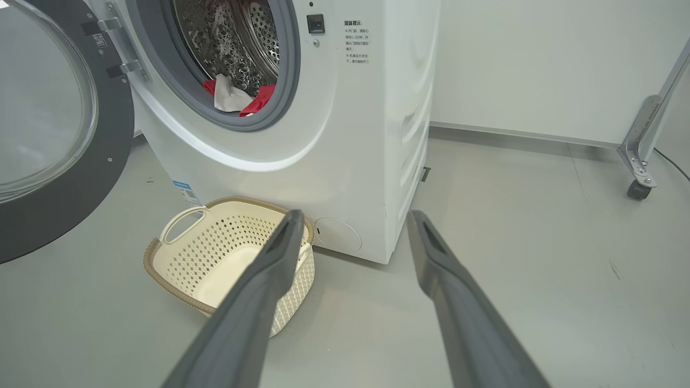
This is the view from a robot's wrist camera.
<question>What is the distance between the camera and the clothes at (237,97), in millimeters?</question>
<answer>546 mm.</answer>
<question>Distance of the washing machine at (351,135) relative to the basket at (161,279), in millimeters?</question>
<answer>397 mm.</answer>
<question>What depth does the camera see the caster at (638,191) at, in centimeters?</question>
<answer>67.1 cm.</answer>
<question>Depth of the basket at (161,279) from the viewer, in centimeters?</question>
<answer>44.1 cm.</answer>
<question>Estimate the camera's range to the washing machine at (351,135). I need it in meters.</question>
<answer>0.404 m.</answer>
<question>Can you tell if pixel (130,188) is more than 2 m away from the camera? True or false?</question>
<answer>False.</answer>
